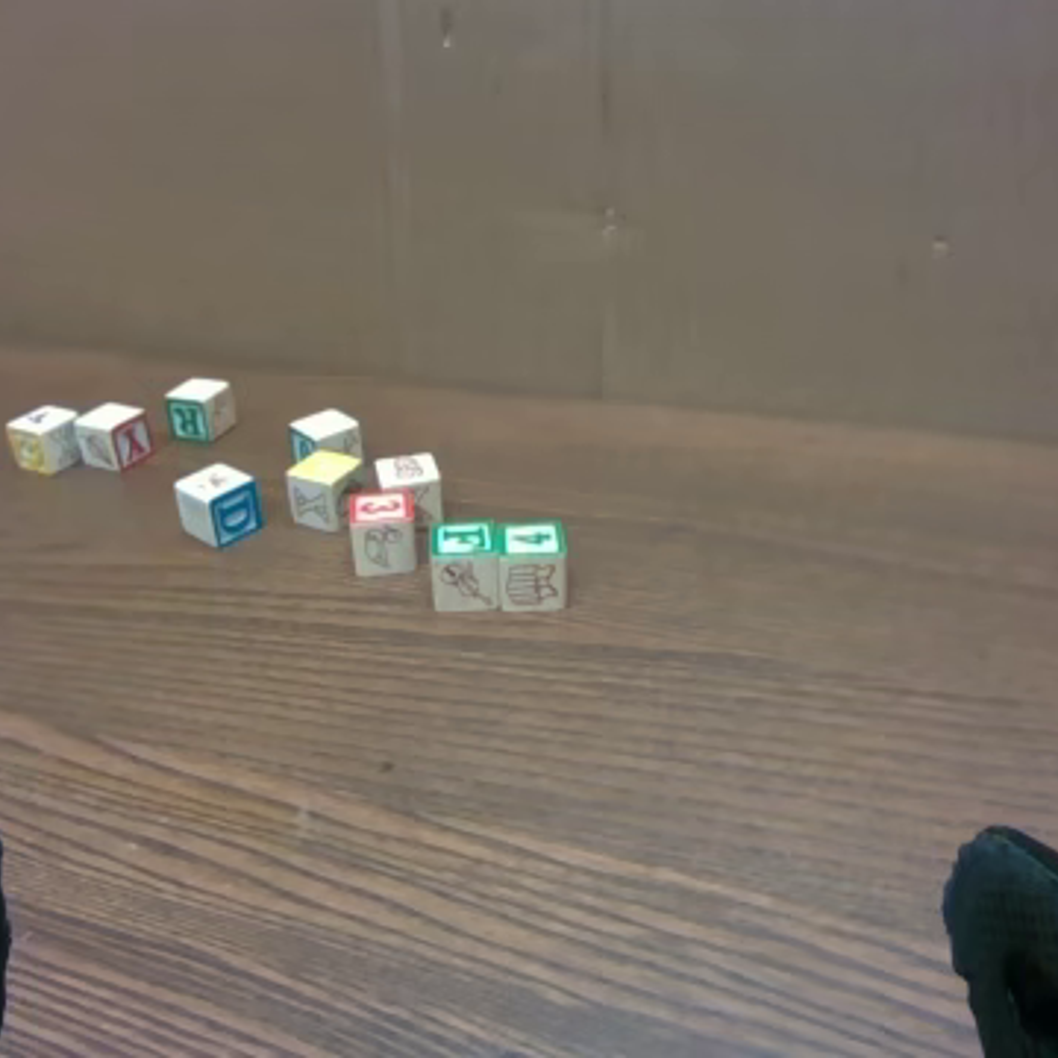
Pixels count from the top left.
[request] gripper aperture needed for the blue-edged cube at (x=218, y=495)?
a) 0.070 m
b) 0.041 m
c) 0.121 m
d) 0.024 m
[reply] b)
